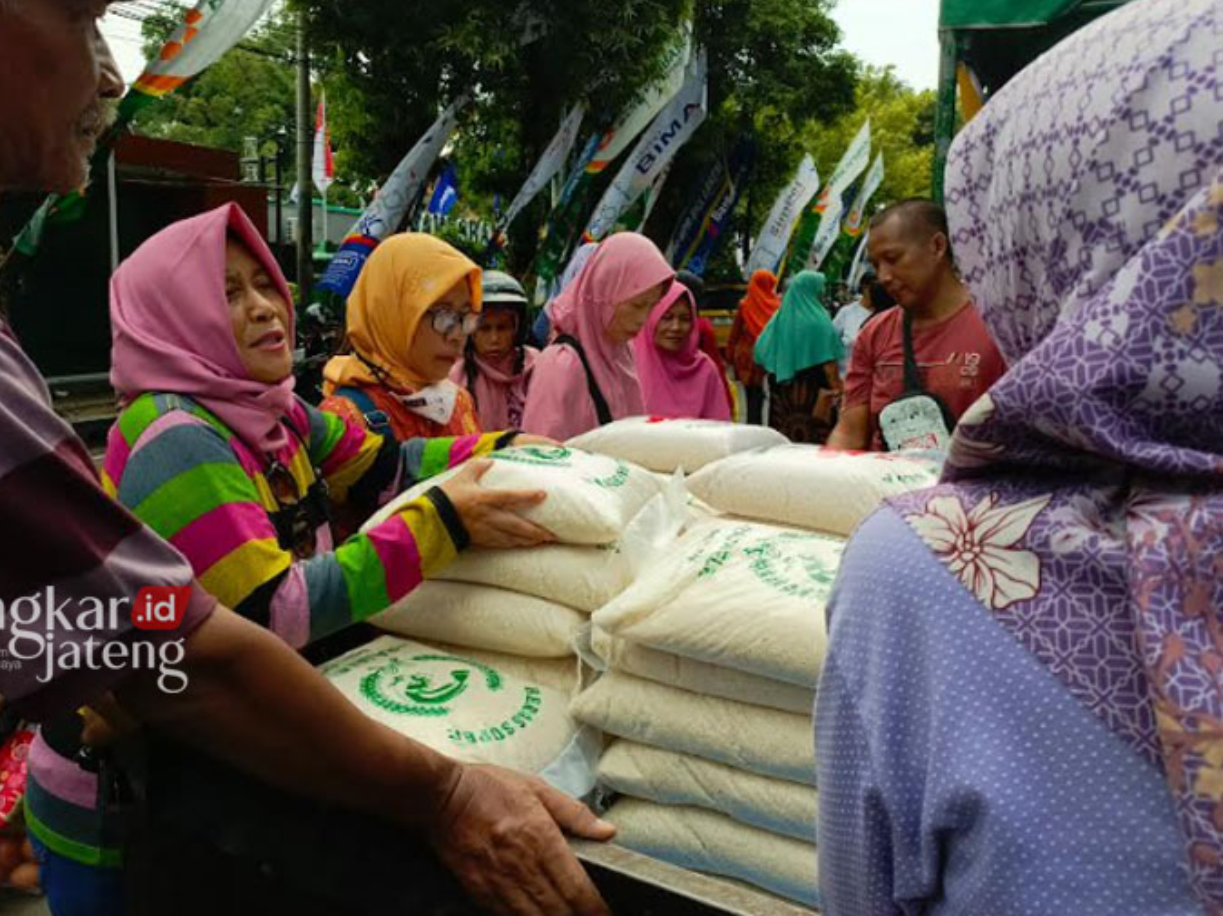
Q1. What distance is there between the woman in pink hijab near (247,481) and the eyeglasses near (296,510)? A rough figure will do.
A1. ~0.2 meters

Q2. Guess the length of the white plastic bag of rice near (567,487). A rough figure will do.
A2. ~0.4 meters

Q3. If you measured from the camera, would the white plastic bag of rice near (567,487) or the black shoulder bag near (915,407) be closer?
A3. the white plastic bag of rice

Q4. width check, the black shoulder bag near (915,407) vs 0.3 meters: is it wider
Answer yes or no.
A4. no

